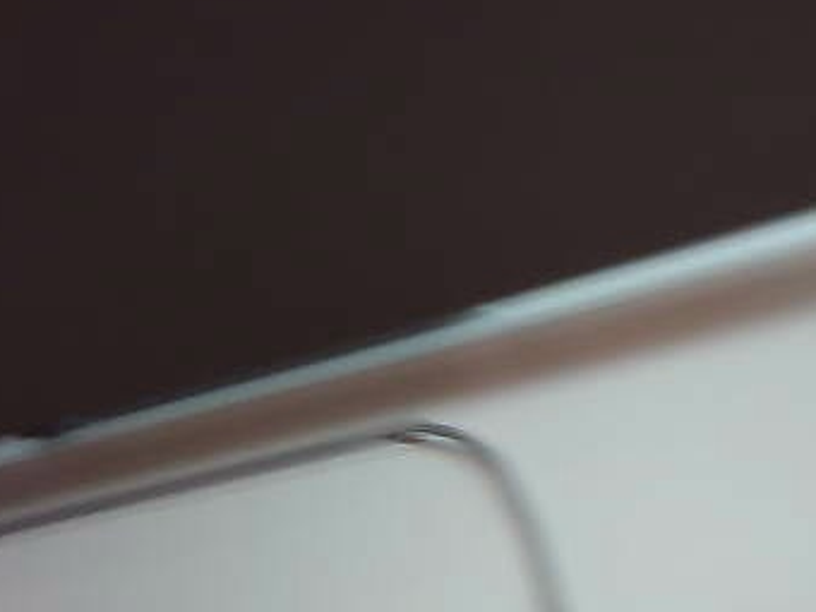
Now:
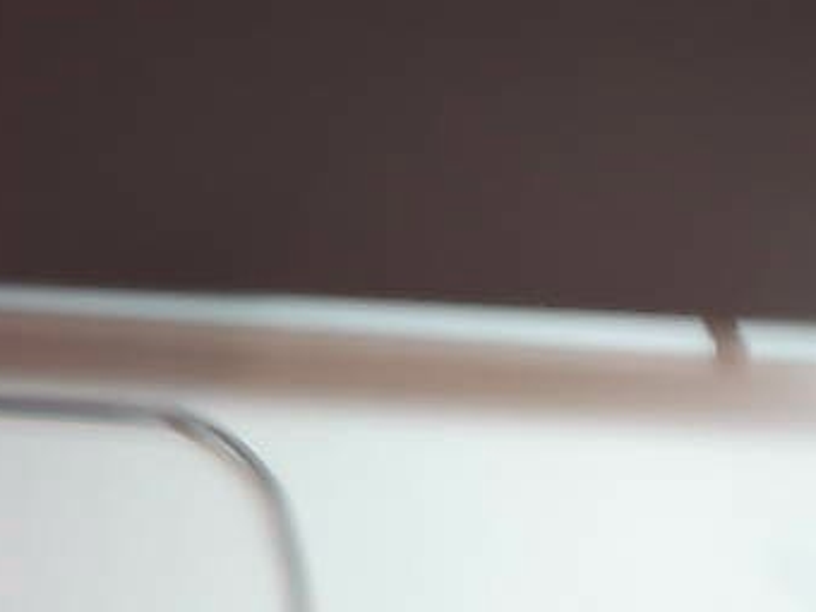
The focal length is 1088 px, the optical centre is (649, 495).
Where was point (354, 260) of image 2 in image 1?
[537, 247]
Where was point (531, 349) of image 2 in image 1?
[730, 283]
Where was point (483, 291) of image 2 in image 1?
[665, 237]
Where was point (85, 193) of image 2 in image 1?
[294, 264]
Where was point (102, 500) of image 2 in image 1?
[349, 514]
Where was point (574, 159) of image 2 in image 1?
[715, 60]
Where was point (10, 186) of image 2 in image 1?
[235, 279]
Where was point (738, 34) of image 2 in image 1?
out of view
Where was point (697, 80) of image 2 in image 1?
out of view
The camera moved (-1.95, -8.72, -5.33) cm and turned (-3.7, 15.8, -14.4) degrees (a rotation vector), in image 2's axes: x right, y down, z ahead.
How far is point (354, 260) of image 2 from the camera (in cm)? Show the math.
Same point in image 1: (537, 247)
Lens distortion: small
Corrected for the turn = (537, 247) rotated by (3.7, -15.8, 14.4) degrees = (297, 93)
Disparity in y = 93 − 260 = -167 px
Pixels from centre = 93 − 495 = -402 px
Depth = (focal length × move down − pixels from centre × move ahead) ÷ disparity = (1088 × (-8.72) − (-402) × (-5.33)) ÷ (-167) = (-9487.36 − 2142.66) ÷ (-167) = -11630.02 ÷ (-167) = 69.6 cm
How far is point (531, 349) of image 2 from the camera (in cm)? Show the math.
Same point in image 1: (730, 283)
Lens distortion: small
Corrected for the turn = (730, 283) rotated by (3.7, -15.8, 14.4) degrees = (490, 196)
Disparity in y = 196 − 349 = -153 px
Pixels from centre = 196 − 495 = -299 px
Depth = (focal length × move down − pixels from centre × move ahead) ÷ disparity = (1088 × (-8.72) − (-299) × (-5.33)) ÷ (-153) = (-9487.36 − 1593.67) ÷ (-153) = -11081.03 ÷ (-153) = 72.4 cm
